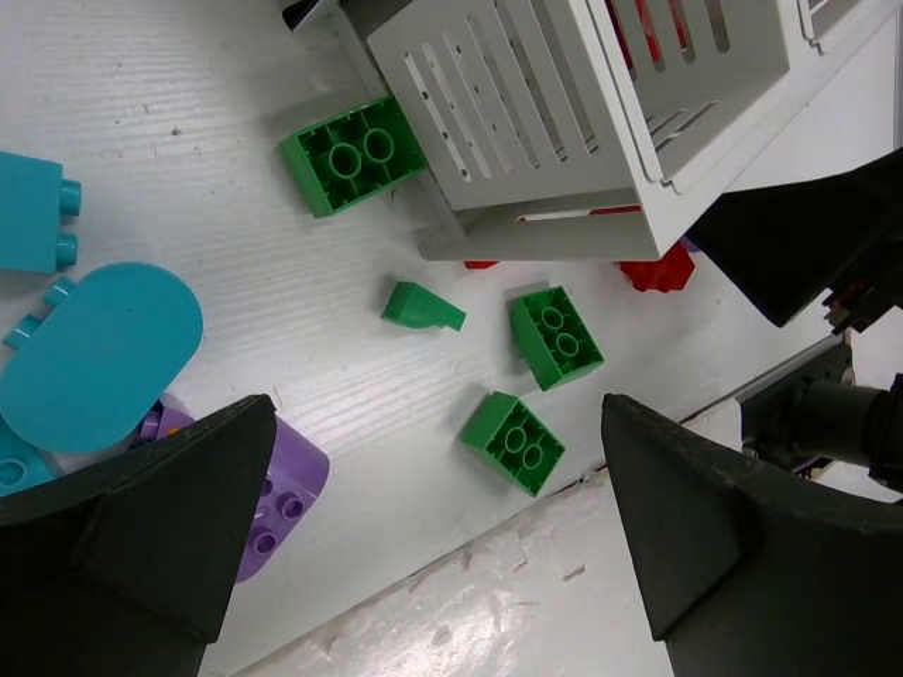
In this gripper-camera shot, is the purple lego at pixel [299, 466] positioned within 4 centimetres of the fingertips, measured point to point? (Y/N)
N
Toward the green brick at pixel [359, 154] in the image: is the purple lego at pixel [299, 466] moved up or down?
up
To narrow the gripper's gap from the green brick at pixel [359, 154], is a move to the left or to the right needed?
left
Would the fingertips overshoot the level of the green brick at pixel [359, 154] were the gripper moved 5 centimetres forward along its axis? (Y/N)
N
